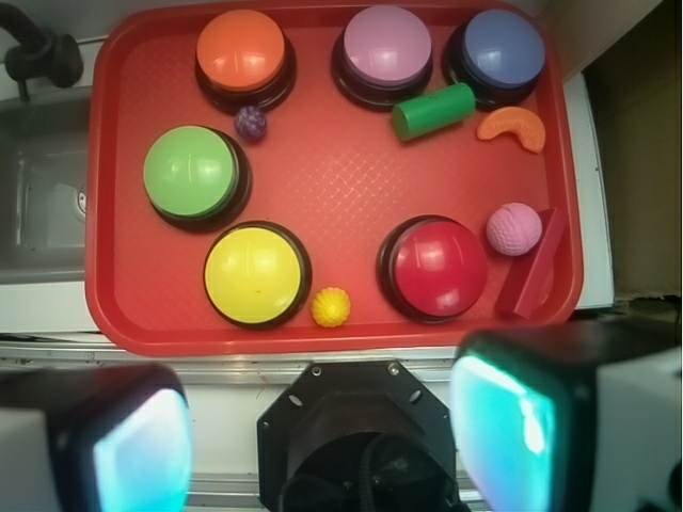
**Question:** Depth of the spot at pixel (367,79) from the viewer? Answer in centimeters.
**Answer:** Looks like 27.3 centimeters.

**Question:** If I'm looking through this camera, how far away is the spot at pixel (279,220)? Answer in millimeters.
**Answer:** That's 288 millimeters.

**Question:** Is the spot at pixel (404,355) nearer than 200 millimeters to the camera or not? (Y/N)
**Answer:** N

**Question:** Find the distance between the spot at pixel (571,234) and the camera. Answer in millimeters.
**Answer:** About 272 millimeters from the camera.

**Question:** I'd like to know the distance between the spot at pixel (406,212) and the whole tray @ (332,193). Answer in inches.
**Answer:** 2.5 inches

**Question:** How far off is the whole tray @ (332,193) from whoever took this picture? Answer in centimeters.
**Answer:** Looks like 29.1 centimeters.

